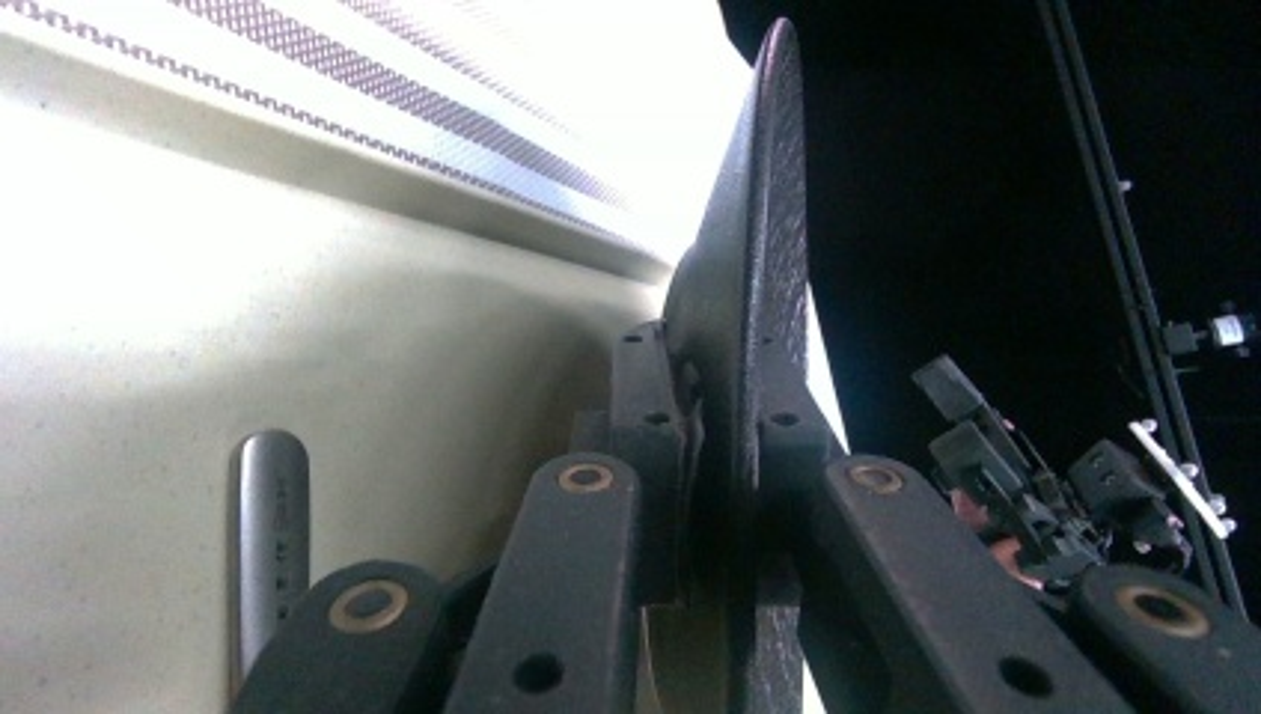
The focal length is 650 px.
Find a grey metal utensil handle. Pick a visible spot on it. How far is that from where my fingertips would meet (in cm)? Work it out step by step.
Where the fingertips would meet: at (686, 401), depth ≈ 11.4 cm
Grey metal utensil handle: at (272, 536), depth ≈ 10.9 cm
Ahead = object depth - fingertip depth = 10.9 - 11.4 = -0.5 cm
Right of the fingertips ≈ -7.1 cm
Down from the fingertips ≈ 2.3 cm
Distance = sqrt(ahead^2 + right^2 + down^2) = sqrt((-0.5)^2 + (-7.1)^2 + 2.3^2) = 7.5 cm
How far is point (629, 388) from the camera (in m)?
0.092
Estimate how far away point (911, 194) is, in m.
1.162
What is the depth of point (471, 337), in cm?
16.6
